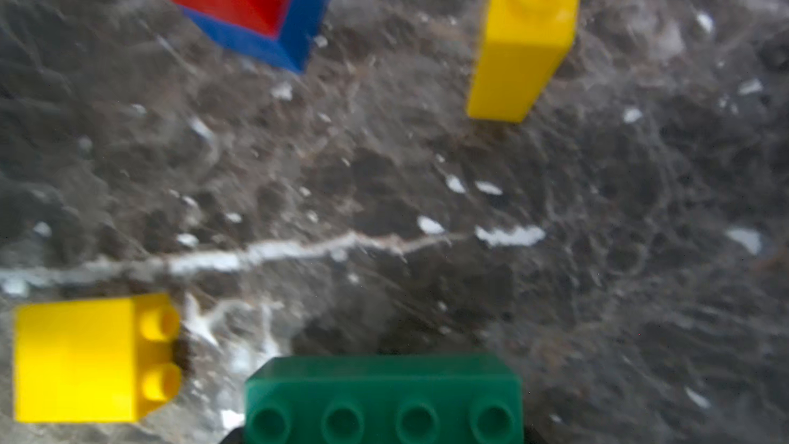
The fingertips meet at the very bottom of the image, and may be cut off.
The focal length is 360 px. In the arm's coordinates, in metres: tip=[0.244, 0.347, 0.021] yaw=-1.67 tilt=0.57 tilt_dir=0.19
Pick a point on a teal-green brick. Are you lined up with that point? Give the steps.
Teal-green brick: pixel (383, 443)
Spot straight below the gripper: (381, 438)
Error right in the image ≈ 0.003 m
Error up in the image ≈ 0.006 m
Image right, in the arm's axes = (cos(yaw), sin(yaw)) = (cos(-1.67), sin(-1.67)) = (-0.099, -0.995)
Image up, in the arm's axes = (-sin(yaw), cos(yaw)) = (0.995, -0.099)
Move = error right × image right + error up × image up = 0.003 × (-0.099, -0.995) + 0.006 × (0.995, -0.099) = (0.006, -0.004) m
Target = tip + move = (0.244, 0.347) + (0.006, -0.004) = (0.250, 0.343) m
Length of the move = √(0.006² + (-0.004)²) = 0.007 m
Lined up (within 0.02 m)? 0.007 < 0.02, so yes
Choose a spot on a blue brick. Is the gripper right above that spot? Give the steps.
Blue brick: pixel (283, 51)
Spot straight below the gripper: (381, 438)
Error right in the image ≈ -0.027 m
Error up in the image ≈ 0.097 m
Image right, in the arm's axes = (cos(yaw), sin(yaw)) = (cos(-1.67), sin(-1.67)) = (-0.099, -0.995)
Image up, in the arm's axes = (-sin(yaw), cos(yaw)) = (0.995, -0.099)
Move = error right × image right + error up × image up = -0.027 × (-0.099, -0.995) + 0.097 × (0.995, -0.099) = (0.099, 0.017) m
Target = tip + move = (0.244, 0.347) + (0.099, 0.017) = (0.343, 0.364) m
Length of the move = √(0.099² + 0.017²) = 0.100 m
Lined up (within 0.02 m)? 0.100 ≥ 0.02, so no
